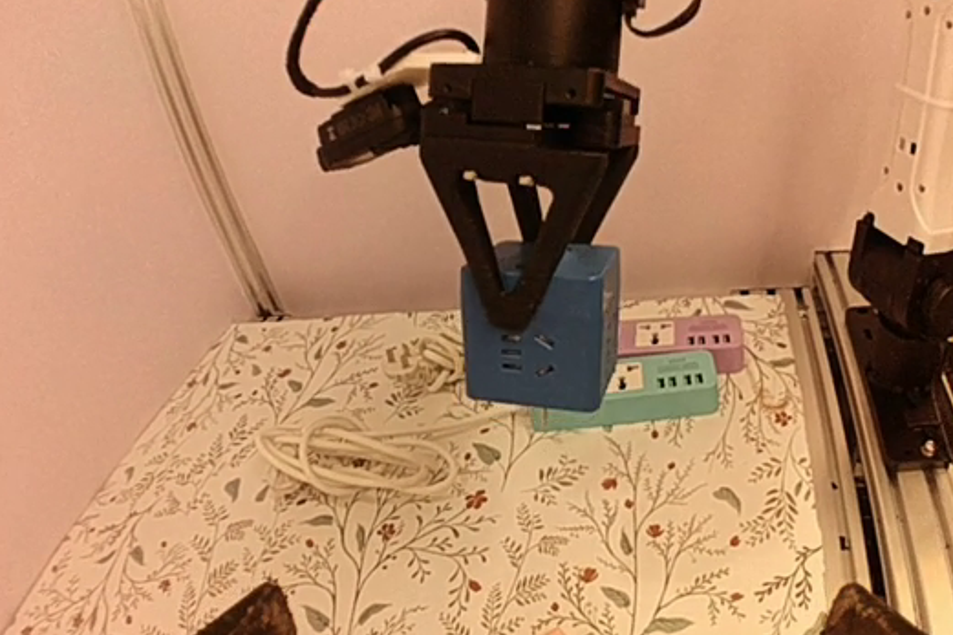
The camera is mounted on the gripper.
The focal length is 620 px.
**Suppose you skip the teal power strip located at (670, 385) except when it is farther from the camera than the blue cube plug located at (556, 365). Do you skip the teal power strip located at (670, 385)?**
No.

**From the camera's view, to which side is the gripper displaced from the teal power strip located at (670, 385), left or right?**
Left.

